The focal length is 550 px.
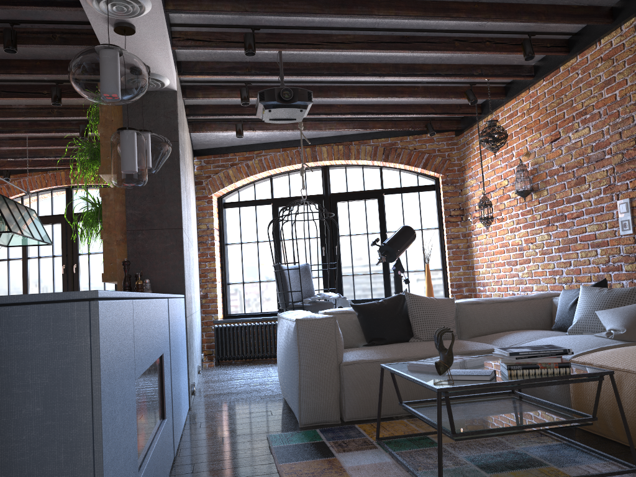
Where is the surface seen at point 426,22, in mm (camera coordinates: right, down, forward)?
(801, -1623, 4073)

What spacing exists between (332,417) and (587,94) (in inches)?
126

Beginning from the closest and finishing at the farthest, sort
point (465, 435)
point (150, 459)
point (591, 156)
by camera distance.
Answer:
point (150, 459) < point (465, 435) < point (591, 156)

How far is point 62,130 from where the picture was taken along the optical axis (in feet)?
18.8

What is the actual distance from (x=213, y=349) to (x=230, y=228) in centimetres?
3829

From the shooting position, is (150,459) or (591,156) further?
(591,156)

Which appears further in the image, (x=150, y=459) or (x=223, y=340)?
(x=223, y=340)

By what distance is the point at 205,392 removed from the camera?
4.75 meters

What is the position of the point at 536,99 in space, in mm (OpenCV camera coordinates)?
(2012, -1314, 5061)

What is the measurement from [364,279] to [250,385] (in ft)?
131

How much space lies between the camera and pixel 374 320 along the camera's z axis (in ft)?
13.0

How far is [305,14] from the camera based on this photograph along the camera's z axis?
142 inches

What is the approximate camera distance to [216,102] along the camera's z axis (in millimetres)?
5453

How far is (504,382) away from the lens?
7.01 feet

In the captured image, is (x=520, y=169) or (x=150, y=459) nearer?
(x=150, y=459)

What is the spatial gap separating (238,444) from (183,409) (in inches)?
25.5

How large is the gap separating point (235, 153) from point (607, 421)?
5480 mm

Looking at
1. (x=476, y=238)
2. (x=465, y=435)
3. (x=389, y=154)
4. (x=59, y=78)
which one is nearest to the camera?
(x=465, y=435)

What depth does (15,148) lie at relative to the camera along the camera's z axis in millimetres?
6586

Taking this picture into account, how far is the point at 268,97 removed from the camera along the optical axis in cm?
405

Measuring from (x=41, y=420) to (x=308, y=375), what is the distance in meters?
2.25

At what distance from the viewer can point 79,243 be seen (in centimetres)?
740

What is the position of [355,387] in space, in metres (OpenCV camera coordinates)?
(0.23, 0.89, 3.35)
